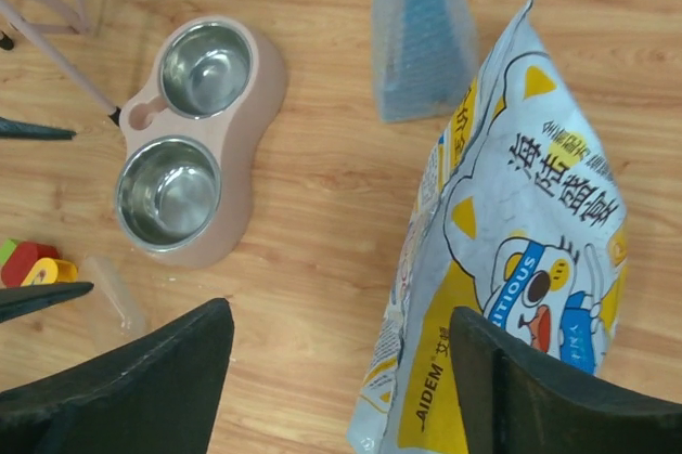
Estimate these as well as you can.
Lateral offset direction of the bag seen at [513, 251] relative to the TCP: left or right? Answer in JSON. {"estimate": "right"}
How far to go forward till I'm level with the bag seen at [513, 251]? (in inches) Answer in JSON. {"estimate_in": 4.0}
